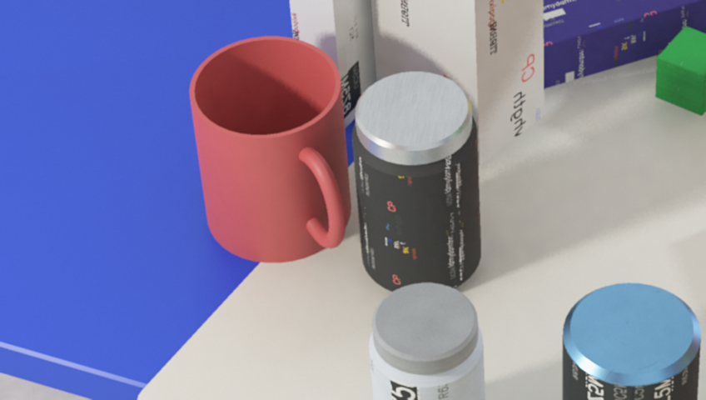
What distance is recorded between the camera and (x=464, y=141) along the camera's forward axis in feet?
4.77

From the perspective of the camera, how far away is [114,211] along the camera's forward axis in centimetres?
159.4

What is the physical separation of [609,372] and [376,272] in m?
0.23

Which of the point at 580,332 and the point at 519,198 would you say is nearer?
the point at 580,332

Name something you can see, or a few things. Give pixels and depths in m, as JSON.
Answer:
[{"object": "mug", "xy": [277, 172], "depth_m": 1.499}]

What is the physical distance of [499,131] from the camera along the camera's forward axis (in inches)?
62.96

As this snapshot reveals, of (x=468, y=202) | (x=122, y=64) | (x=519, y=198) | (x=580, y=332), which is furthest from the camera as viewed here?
(x=122, y=64)

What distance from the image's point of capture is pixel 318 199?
5.013 ft

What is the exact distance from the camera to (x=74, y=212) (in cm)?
159.6

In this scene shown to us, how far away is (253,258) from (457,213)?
0.15m

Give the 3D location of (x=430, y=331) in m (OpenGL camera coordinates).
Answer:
(0.042, -0.071, -1.361)

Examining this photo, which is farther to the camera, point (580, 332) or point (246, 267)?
point (246, 267)

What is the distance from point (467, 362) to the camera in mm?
1366

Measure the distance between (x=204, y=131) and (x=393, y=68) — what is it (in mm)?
167

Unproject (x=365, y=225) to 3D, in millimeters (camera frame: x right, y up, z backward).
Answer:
(8, -15, -1500)

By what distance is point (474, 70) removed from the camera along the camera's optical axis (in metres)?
1.55

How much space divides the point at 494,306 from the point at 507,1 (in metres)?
0.19

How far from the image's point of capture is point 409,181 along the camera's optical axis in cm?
144.9
